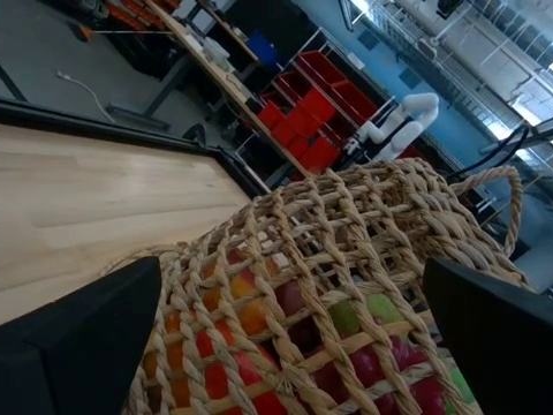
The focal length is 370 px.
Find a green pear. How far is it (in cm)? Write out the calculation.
Pixel: (380, 306)
Opposite edges: (372, 294), (391, 322)
Span in pixels = √((391 − 372)² + (322 − 294)²) = 34 px
Real span ≈ 1.8 cm
Depth = focal length × real span / span in pixels = 370 × 1.8 / 34 = 19.6 cm
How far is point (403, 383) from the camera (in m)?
0.175
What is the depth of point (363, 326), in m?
0.191
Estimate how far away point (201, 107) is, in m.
4.462
